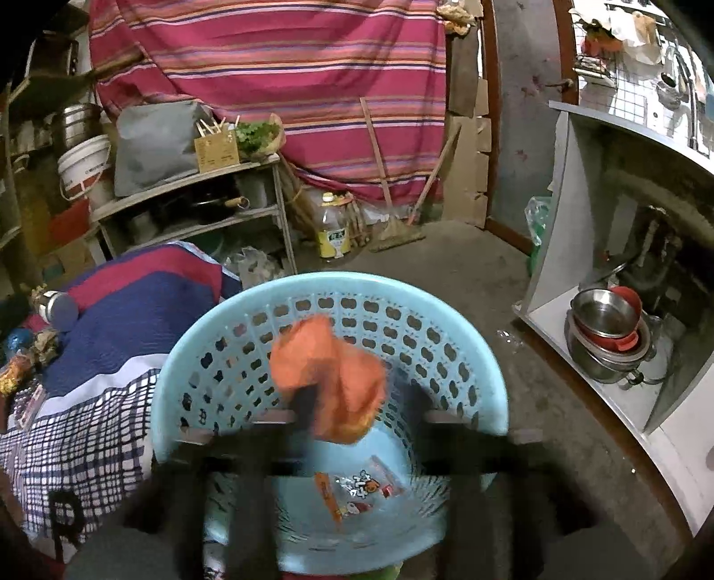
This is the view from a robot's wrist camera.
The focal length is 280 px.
Query: Can you tell how far pixel 124,339 is from the camera?
(a) 351 millimetres (b) 212 millimetres
Result: (b) 212 millimetres
Query: Can you tell how far pixel 225,389 is from the camera?
(a) 144 millimetres (b) 234 millimetres
Result: (b) 234 millimetres
Query: Can you tell how far pixel 212,437 is from the camera?
(a) 68 millimetres (b) 115 millimetres
Result: (a) 68 millimetres
Query: Can you tell how far pixel 309,101 is from the camera?
(a) 506 millimetres (b) 1070 millimetres
Result: (b) 1070 millimetres
Query: Can you tell how far pixel 337,85 is from the camera?
(a) 1887 millimetres (b) 1066 millimetres
Result: (b) 1066 millimetres
Query: Can you tell how far pixel 537,150 is from the camera?
(a) 1022 millimetres (b) 1488 millimetres
Result: (a) 1022 millimetres
Query: depth from camera for pixel 461,124
(a) 294 millimetres (b) 1350 millimetres (c) 137 millimetres (d) 630 millimetres
Result: (b) 1350 millimetres
